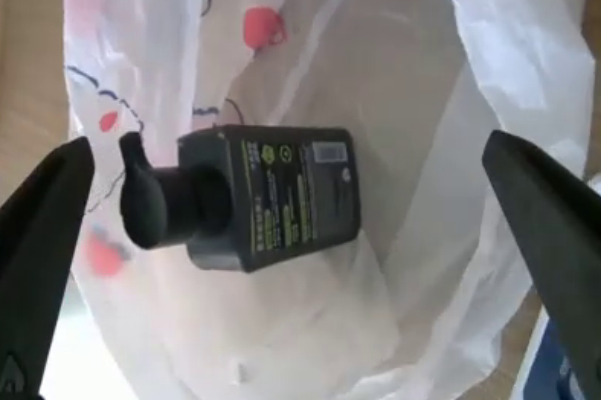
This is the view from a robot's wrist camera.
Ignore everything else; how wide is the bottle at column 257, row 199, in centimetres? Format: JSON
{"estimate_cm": 6.0}
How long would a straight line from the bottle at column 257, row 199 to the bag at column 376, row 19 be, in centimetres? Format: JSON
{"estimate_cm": 12.3}
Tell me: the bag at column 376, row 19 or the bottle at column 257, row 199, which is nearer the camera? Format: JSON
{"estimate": "bottle"}
